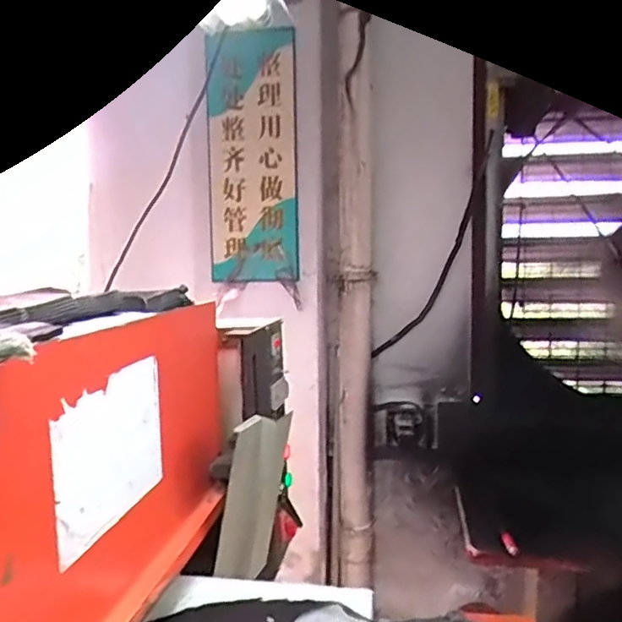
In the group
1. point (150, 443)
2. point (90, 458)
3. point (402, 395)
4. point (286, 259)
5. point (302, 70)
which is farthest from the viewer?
point (402, 395)

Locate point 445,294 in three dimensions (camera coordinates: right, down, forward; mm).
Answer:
(419, -51, 1885)

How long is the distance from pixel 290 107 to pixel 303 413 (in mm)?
948

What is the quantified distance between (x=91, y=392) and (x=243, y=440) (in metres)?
0.348

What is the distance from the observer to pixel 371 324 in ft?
6.401

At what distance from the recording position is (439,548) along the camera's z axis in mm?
2187

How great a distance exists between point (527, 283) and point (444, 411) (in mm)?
507

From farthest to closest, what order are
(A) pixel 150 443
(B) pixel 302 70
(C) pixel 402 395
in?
(C) pixel 402 395
(B) pixel 302 70
(A) pixel 150 443

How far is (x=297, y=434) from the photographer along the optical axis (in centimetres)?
201.8

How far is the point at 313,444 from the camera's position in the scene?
79.84 inches

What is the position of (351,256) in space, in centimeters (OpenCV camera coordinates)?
(12.2, -16.2, 179.9)

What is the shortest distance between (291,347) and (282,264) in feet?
0.858

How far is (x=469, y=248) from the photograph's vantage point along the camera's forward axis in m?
1.768

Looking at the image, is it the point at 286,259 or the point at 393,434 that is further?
the point at 393,434

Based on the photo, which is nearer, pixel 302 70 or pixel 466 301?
pixel 302 70

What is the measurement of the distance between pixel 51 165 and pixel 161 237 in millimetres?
515

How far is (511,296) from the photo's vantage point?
196.5cm

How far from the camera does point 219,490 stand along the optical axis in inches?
39.68

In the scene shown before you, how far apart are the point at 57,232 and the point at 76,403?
1804 mm

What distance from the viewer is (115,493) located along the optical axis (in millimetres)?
689

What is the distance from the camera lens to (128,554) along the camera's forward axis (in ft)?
2.758

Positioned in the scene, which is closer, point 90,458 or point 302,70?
point 90,458

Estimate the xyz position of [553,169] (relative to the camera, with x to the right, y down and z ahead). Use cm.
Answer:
(58.6, -34.1, 146.2)
